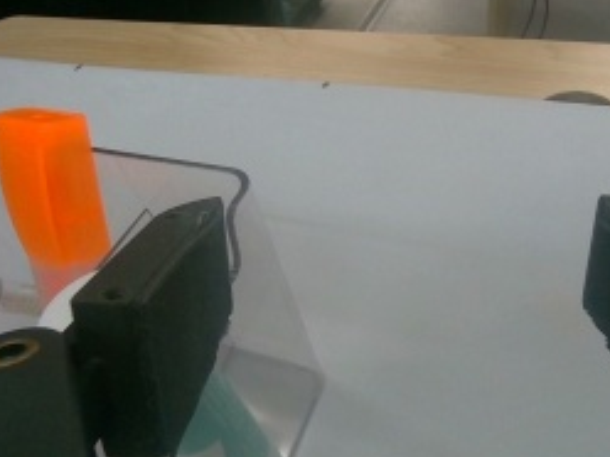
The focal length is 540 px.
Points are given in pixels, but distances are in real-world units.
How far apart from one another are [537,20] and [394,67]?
1294 mm

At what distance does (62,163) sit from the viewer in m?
0.15

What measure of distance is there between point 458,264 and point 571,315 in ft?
0.17

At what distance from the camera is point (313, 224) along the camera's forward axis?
25.8 centimetres

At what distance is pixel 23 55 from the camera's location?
1.613 ft

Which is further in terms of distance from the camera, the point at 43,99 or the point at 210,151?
the point at 43,99

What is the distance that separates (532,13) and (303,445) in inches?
60.00

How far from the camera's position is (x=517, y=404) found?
0.588ft

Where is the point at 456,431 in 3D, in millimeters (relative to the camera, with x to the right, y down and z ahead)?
(52, 70, 178)

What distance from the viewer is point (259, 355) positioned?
0.16 meters

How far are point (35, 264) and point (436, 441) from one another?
0.14 metres

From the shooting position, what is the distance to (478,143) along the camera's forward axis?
0.27 meters

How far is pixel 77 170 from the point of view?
0.487 feet

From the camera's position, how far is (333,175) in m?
0.28

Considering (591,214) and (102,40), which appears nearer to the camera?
(591,214)

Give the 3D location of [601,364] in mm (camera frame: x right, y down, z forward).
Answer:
(107, 50, 181)

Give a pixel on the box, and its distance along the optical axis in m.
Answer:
(269,310), 0.154 m

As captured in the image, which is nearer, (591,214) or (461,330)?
(461,330)
